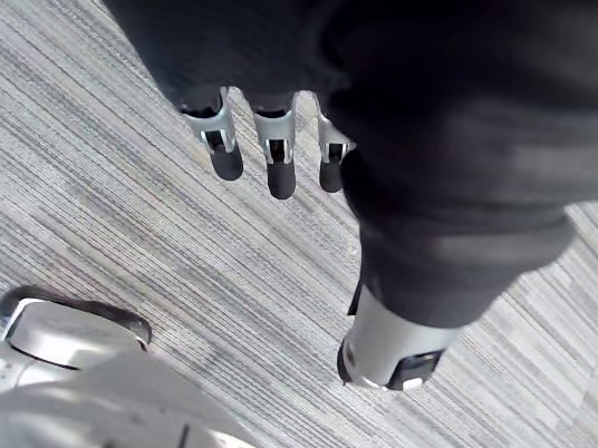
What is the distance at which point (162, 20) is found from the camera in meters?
0.074

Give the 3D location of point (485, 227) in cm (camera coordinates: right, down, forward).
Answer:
(3.6, 0.1, 6.3)

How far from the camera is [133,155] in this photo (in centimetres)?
51.7

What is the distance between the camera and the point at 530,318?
27.35 inches

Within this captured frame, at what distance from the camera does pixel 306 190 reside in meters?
0.579

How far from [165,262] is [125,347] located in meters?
0.124

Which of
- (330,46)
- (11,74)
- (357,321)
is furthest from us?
(11,74)

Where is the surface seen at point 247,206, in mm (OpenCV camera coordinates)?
(-82, -27, 553)

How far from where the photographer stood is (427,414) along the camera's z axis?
2.006 feet

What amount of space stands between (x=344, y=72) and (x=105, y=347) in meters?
0.498

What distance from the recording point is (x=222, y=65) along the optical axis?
0.272 feet

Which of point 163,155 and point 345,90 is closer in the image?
point 345,90

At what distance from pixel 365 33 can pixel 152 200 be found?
517mm

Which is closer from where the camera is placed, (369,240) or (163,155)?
(369,240)

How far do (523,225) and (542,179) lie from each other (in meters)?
0.012

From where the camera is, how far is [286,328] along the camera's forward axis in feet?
1.824

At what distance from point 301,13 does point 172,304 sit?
518mm

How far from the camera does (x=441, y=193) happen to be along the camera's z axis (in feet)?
0.194

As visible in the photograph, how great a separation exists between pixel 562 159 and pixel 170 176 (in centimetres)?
53.4

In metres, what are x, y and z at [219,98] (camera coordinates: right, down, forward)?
(-0.027, -0.042, 0.117)

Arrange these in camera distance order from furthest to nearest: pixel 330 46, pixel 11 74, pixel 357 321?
pixel 11 74 → pixel 357 321 → pixel 330 46

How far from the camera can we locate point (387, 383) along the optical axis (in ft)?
0.335

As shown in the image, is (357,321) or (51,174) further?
(51,174)
